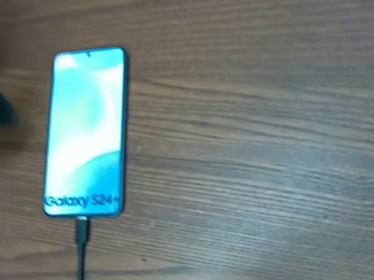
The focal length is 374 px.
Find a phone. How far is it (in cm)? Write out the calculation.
Pixel: (86, 132)
Endpoints: (83, 216), (89, 50)
Apparent span = sqrt((89 - 83)^2 + (216 - 50)^2) = 166 px
Physical span ≈ 15.7 cm
Depth = focal length * physical span / apparent span = 374 * 15.7 / 166 = 35.4 cm
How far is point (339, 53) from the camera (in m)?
0.318
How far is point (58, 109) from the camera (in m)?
0.348
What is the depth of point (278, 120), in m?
0.317
